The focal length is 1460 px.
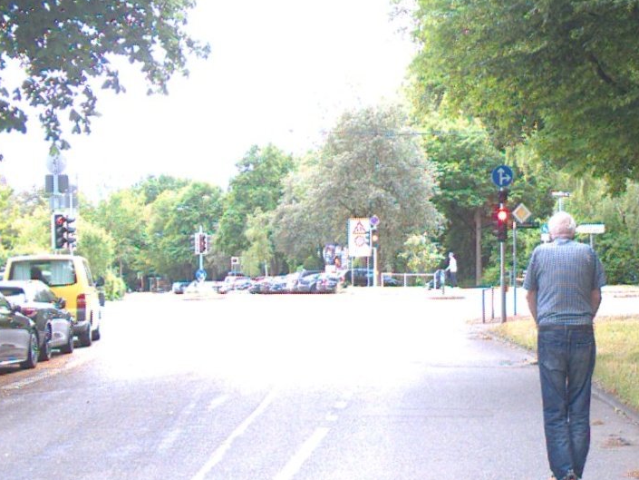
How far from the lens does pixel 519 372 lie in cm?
2301

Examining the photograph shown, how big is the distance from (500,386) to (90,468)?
8.91 m

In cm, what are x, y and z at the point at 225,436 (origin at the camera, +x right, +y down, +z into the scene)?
(-88, 177, 1398)

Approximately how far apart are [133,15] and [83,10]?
2.04m

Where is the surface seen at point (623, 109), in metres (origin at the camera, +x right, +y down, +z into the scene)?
(4.31, -1.78, 20.51)

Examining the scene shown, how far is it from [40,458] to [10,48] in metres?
12.8

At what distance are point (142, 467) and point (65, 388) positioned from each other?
9031mm

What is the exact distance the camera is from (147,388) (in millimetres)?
20360

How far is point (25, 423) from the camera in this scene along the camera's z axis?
1558 centimetres

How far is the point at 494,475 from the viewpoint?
11088 millimetres

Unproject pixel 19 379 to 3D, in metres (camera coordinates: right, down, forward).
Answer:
(-4.48, 2.01, 22.71)

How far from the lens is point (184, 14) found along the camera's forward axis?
24.4 metres

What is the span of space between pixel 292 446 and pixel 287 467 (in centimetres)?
139

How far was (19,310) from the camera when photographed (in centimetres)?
2470

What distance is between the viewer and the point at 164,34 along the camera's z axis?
24.2 m

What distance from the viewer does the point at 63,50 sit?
65.6ft

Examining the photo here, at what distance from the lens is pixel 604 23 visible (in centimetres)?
2011
